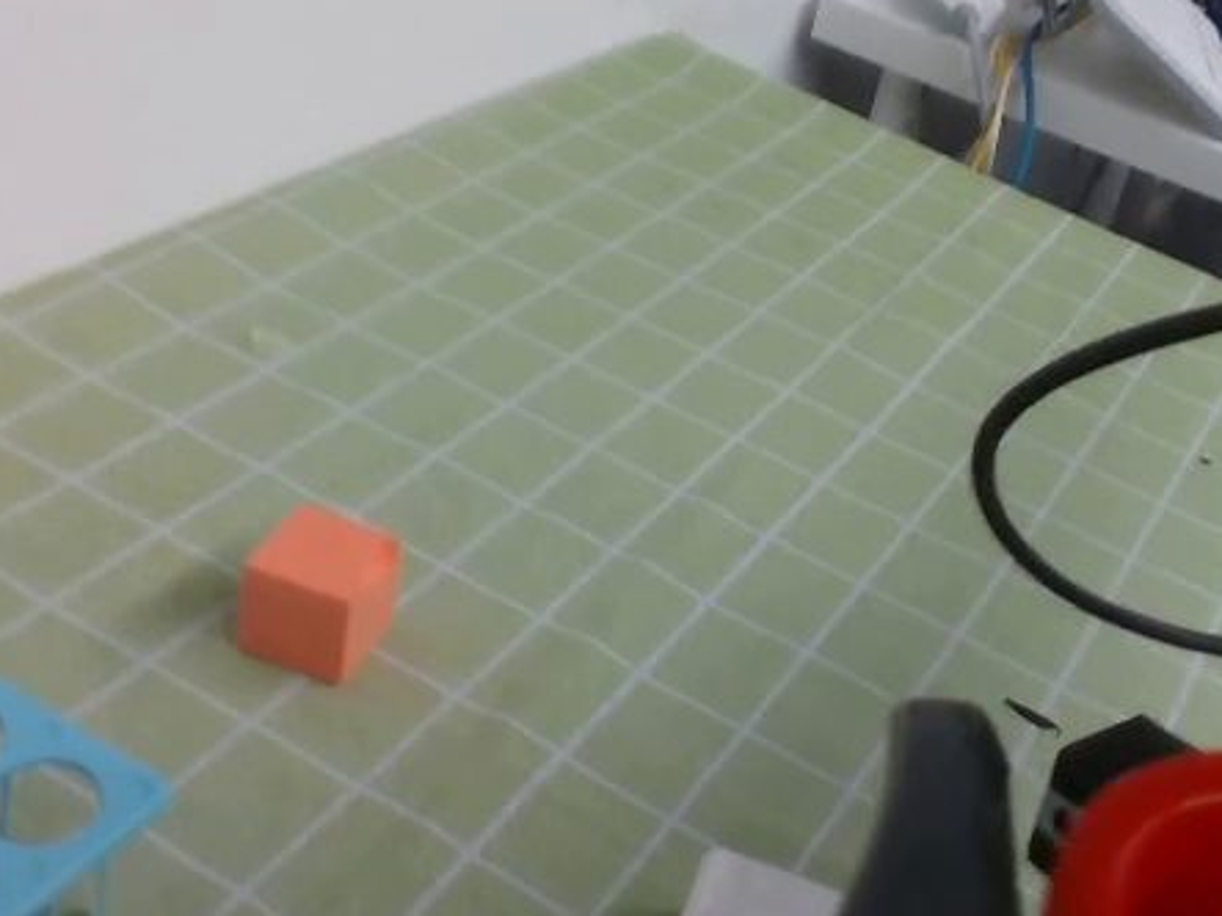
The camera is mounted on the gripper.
A grasp on the cube @ x=321, y=580 requires a jaw opening of about 4.9 centimetres.
From where the picture was taken, the cube @ x=321, y=580 is about 50.6 centimetres away.
